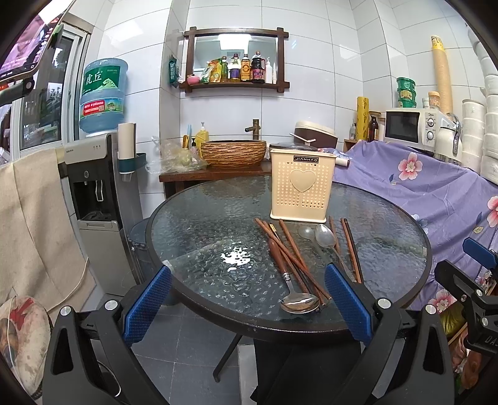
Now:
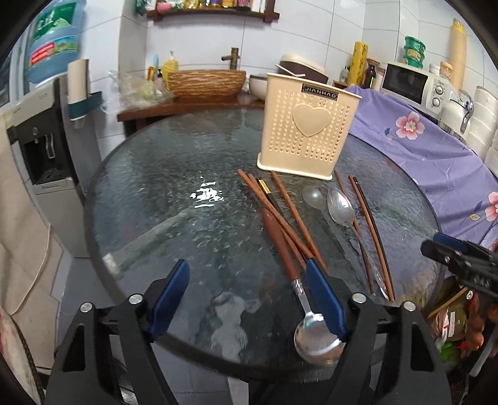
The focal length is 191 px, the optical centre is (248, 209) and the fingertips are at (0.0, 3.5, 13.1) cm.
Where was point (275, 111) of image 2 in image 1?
[278, 177]
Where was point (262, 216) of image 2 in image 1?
[268, 244]
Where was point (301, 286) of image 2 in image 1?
[288, 276]
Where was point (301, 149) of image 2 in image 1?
[299, 201]
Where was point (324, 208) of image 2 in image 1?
[313, 238]
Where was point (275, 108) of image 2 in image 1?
[278, 175]
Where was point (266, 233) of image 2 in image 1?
[270, 255]
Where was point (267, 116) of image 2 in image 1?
[273, 181]
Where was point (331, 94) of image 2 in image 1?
[314, 159]
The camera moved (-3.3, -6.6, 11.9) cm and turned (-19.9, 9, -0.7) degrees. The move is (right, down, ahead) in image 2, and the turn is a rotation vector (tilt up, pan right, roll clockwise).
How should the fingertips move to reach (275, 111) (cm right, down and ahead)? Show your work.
In image 1: (278, 177)
Lens distortion: too large to triangulate
Estimated depth ≈ 24.2 cm
Right of the camera ≈ 3.7 cm
Down from the camera ≈ -13.7 cm
Offset = (right, down, depth) − fingertips = (3.7, -13.7, 24.2) − (0.0, 3.5, 13.1) = (3.7, -17.2, 11.1) cm
If I closed now, would that point be between the fingertips? no
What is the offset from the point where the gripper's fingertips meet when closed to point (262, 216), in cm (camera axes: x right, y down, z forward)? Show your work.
In image 1: (268, 244)
Lens distortion: small
Corrected for the turn = (268, 244) rotated by (19.9, -9, 0.7) degrees = (238, 177)
Shift in y = 177 − 216 = -39 px
Pixels from centre = 177 − 209 = -32 px
Depth = (focal length × move down − pixels from centre × move ahead) / shift = (191 × (-6.6) − (-32) × 11.9) / (-39) = (-1260.6 − (-380.8)) / (-39) = -879.8 / (-39) = 22.6 cm
Right of the camera = (x − centre x) × depth / focal length = (262 − 248) × 22.6 / 191 = 1.7 cm
Down from the camera = (y − centre y) × depth / focal length = (216 − 209) × 22.6 / 191 = 0.8 cm
Offset = (right, down, depth) − fingertips = (1.7, 0.8, 22.6) − (0.0, 3.5, 13.1) = (1.7, -2.7, 9.5) cm
If I closed now, would that point be between the fingertips? no
